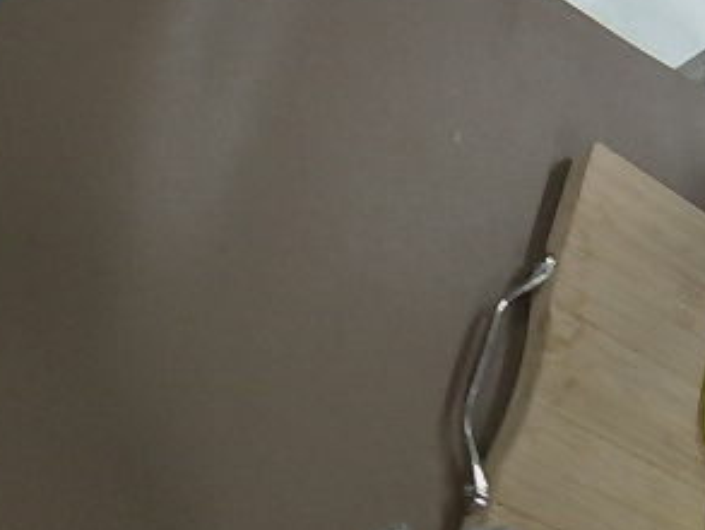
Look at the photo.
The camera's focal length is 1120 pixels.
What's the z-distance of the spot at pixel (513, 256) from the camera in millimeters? 476 millimetres.
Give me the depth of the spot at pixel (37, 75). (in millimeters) The depth is 403 millimetres.
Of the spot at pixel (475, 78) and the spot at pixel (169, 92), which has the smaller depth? The spot at pixel (169, 92) is the nearer one.
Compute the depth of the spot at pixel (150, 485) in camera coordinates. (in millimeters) 382 millimetres, roughly.
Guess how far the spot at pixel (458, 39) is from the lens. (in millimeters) Roughly 494 millimetres.
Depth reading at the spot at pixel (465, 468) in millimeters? It's about 436 millimetres away.
